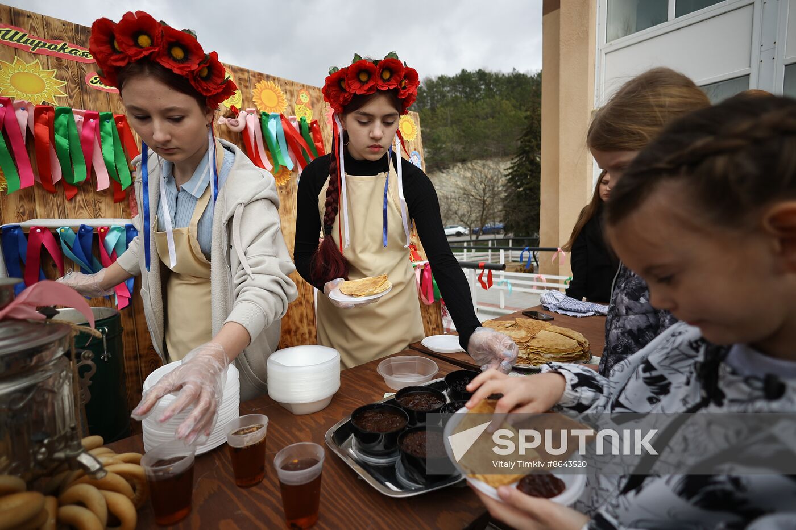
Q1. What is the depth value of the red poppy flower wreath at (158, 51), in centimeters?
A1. 81.7 centimeters, roughly.

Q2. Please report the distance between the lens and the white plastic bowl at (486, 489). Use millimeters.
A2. Its depth is about 529 millimeters.

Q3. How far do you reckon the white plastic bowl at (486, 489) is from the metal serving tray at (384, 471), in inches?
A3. 7.8 inches

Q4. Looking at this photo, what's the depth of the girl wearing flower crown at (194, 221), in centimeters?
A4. Close to 96.7 centimeters.

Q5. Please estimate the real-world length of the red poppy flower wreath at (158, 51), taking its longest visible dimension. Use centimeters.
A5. Best guess, 27.5 centimeters.

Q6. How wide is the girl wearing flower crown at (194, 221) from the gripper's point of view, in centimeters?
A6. Around 45.2 centimeters across.

